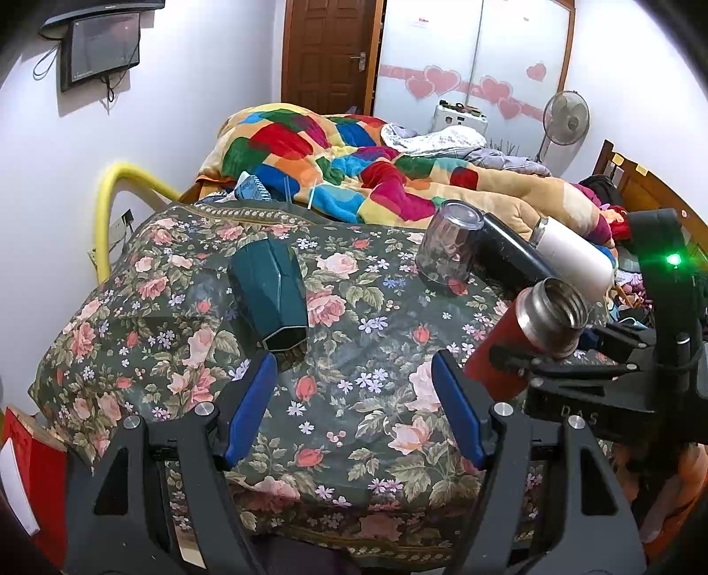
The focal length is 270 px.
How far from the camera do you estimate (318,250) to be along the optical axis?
348 mm

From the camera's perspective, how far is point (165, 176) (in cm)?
112.6

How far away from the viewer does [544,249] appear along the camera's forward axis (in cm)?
29.8

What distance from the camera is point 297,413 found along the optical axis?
0.21m

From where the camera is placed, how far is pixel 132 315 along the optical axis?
0.27 m

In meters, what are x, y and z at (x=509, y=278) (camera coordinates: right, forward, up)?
(0.191, 0.297, 0.008)

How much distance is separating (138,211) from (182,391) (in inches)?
49.27

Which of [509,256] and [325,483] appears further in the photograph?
[509,256]

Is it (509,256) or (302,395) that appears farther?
(509,256)

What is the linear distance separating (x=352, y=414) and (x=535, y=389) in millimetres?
151

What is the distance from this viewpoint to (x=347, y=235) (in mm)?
369

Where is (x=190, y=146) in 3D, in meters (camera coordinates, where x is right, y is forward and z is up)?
(-1.006, 1.281, 0.849)

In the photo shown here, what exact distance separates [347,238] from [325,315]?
0.427ft

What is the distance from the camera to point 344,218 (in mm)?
573

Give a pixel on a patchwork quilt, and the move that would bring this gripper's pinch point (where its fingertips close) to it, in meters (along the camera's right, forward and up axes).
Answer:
(336, 159), offset (-0.057, 0.650, 0.424)

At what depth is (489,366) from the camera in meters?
0.18

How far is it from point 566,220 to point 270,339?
0.78 meters

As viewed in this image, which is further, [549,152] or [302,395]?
[549,152]
